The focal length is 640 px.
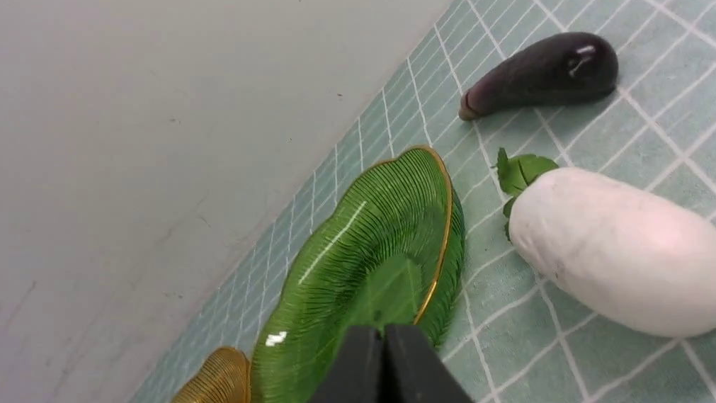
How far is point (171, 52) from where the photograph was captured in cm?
77.0

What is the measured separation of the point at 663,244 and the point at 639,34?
204 mm

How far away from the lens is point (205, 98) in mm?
803

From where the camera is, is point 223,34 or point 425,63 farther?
point 223,34

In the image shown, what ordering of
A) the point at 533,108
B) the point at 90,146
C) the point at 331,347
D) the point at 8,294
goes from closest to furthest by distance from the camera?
the point at 533,108 < the point at 331,347 < the point at 90,146 < the point at 8,294

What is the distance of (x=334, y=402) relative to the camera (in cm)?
8.7

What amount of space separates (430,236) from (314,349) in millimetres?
145

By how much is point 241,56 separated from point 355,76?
0.139m

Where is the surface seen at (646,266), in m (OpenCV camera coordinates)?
(0.105, 0.024, 0.234)

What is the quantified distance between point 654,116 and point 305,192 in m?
0.539

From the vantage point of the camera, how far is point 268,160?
0.850 metres

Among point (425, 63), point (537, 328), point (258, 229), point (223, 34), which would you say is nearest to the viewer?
point (537, 328)

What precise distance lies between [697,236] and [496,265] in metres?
0.155

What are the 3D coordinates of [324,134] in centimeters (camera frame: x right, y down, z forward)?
(-4.3, -8.6, 82.9)

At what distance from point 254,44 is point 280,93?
6.8cm

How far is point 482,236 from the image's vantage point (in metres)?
0.412

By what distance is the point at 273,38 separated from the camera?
0.761 metres

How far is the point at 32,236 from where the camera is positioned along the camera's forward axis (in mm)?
909

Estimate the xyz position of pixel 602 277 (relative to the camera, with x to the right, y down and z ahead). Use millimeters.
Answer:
(94, 29, 248)

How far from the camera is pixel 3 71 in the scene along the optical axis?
2.549ft

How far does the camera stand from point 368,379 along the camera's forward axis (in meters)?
0.092

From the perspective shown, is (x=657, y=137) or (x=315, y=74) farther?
(x=315, y=74)

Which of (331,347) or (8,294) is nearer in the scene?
(331,347)
